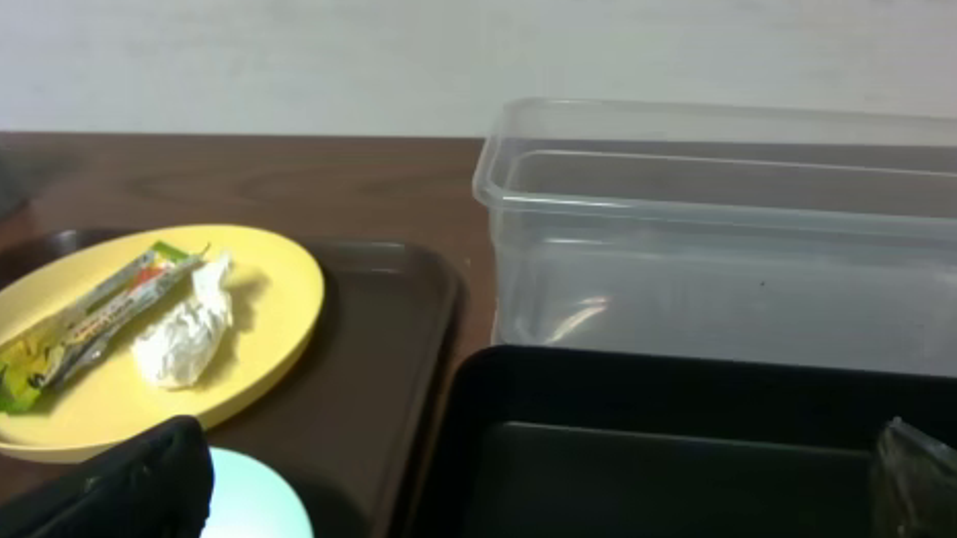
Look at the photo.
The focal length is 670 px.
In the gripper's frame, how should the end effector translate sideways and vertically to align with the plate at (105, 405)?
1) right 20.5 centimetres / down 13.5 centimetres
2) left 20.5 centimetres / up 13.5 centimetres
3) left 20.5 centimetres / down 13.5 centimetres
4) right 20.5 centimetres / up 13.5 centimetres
3) left 20.5 centimetres / down 13.5 centimetres
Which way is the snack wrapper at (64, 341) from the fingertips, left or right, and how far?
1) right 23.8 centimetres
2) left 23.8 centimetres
2) left 23.8 centimetres
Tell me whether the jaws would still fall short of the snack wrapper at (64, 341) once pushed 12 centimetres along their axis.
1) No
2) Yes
2) Yes
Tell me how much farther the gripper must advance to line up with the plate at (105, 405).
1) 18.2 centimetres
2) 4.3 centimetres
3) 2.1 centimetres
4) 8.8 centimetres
1) 18.2 centimetres
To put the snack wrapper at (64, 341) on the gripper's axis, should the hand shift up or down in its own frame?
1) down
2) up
1) down
